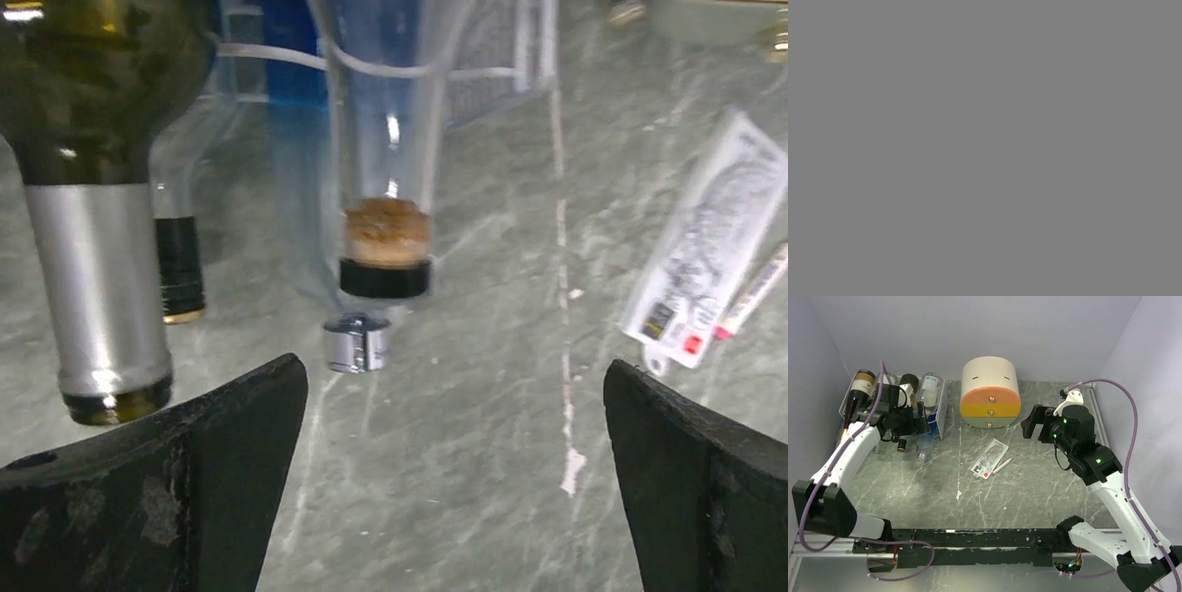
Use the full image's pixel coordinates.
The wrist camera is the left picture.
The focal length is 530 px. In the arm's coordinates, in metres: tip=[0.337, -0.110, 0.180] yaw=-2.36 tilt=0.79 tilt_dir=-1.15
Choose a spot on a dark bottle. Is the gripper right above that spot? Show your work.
Dark bottle: pixel (79, 123)
Going straight down, the gripper lands at: (366, 283)
Gap right in the picture ≈ -0.091 m
Gap up in the picture ≈ 0.062 m
Picture right, in the arm's axes = (cos(yaw), sin(yaw)) = (cos(-2.36), sin(-2.36)) = (-0.710, -0.704)
Picture up, in the arm's axes = (-sin(yaw), cos(yaw)) = (0.704, -0.710)
Move = gap right · picture right + gap up · picture up = -0.091 · (-0.710, -0.704) + 0.062 · (0.704, -0.710) = (0.108, 0.020) m
New position = tip + move = (0.337, -0.110) + (0.108, 0.020) = (0.445, -0.090) m
Length of the move = √(0.108² + 0.020²) = 0.110 m
Lined up (within 0.02 m)? 0.110 ≥ 0.02, so no
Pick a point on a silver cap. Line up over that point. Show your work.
Silver cap: pixel (356, 344)
Going straight down, the gripper lands at: (366, 283)
Gap right in the picture ≈ -0.013 m
Gap up in the picture ≈ -0.023 m
Picture right, in the arm's axes = (cos(yaw), sin(yaw)) = (cos(-2.36), sin(-2.36)) = (-0.710, -0.704)
Picture up, in the arm's axes = (-sin(yaw), cos(yaw)) = (0.704, -0.710)
Move = gap right · picture right + gap up · picture up = -0.013 · (-0.710, -0.704) + (-0.023) · (0.704, -0.710) = (-0.007, 0.025) m
New position = tip + move = (0.337, -0.110) + (-0.007, 0.025) = (0.330, -0.085) m
Length of the move = √((-0.007)² + 0.025²) = 0.026 m
Lined up to begin with (within 0.02 m)? 0.026 ≥ 0.02, so no
